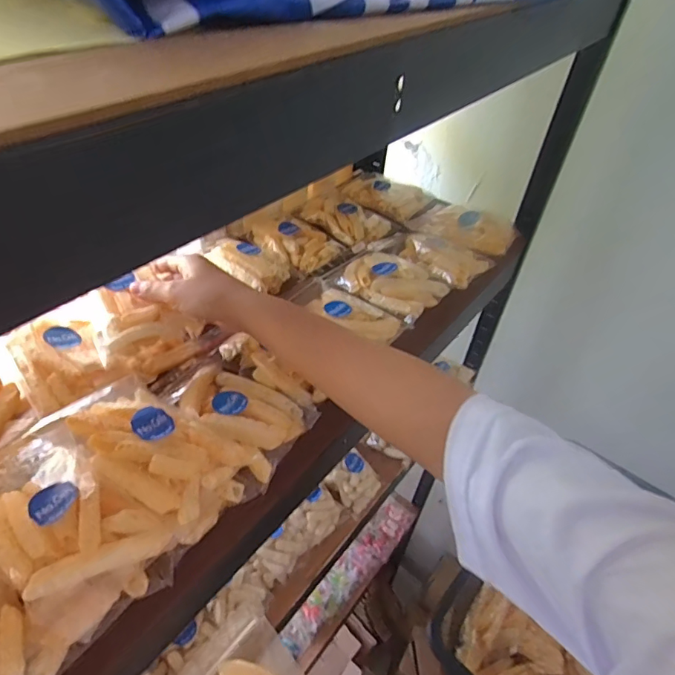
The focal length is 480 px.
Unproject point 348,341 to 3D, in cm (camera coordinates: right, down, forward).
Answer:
(0.8, 0.3, 35.0)

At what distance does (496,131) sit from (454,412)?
0.638 meters

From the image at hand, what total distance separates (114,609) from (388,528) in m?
1.091

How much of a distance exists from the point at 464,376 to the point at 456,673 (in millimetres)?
527

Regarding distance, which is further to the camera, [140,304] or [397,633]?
[397,633]

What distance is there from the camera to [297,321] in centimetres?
36.4

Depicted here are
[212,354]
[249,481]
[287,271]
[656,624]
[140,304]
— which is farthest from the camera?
[287,271]

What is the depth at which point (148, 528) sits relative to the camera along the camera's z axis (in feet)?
0.975

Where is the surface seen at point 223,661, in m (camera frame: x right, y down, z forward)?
(-0.086, 0.245, 0.354)

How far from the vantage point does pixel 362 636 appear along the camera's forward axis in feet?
5.222

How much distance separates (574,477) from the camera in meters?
0.274

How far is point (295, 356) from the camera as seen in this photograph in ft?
1.235

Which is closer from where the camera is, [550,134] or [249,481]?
[249,481]

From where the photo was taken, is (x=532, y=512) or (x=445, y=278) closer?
(x=532, y=512)

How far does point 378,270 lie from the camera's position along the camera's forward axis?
58.1 centimetres

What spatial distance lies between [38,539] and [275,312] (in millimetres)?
214

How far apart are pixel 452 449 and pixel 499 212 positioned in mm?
680

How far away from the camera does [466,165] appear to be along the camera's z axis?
35.00 inches

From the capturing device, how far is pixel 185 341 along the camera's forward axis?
0.483 meters

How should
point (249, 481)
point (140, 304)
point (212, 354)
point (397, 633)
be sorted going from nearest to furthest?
point (249, 481)
point (140, 304)
point (212, 354)
point (397, 633)

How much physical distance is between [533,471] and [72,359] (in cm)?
35.5

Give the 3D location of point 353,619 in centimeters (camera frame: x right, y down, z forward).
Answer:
(5.4, 95.4, 160.1)

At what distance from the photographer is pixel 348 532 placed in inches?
27.41
